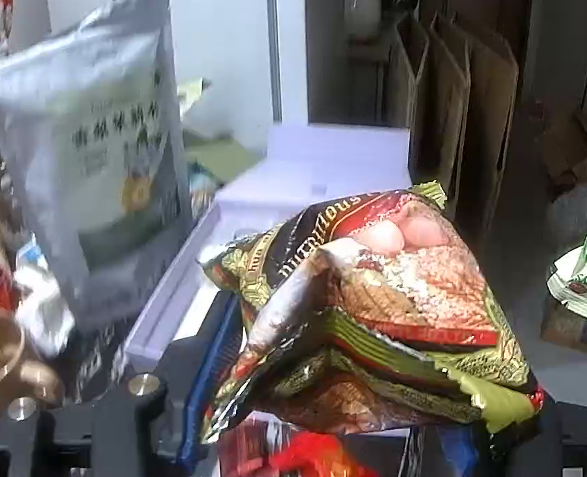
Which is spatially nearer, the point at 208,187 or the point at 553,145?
the point at 208,187

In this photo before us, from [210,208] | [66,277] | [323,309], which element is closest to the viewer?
[323,309]

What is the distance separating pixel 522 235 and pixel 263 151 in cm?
138.3

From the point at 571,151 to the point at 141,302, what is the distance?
1.786 m

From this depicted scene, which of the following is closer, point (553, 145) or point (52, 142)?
point (52, 142)

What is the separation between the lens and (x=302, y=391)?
0.091m

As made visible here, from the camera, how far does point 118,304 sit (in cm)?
39.6

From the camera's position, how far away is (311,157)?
651 mm

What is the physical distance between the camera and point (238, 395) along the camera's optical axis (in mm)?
82

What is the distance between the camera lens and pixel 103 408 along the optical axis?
0.234 feet

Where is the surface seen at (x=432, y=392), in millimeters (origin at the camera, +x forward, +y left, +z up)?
(73, -25, -29)

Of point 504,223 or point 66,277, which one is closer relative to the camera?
point 66,277

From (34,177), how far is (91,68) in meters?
0.099

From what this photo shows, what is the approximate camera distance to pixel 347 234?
3.32 inches

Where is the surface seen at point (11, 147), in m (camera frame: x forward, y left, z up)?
(0.264, 0.214, 0.062)

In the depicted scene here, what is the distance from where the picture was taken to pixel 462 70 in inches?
25.82

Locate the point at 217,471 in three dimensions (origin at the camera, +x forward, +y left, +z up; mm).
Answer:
(281, 59, -175)

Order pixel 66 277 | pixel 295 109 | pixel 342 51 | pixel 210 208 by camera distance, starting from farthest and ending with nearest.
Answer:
pixel 342 51
pixel 295 109
pixel 210 208
pixel 66 277

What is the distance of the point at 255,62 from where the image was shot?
601mm

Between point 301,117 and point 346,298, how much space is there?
59.4 centimetres

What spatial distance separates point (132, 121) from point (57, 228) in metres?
0.114

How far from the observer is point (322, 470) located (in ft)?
0.825

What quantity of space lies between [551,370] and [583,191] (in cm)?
70.3
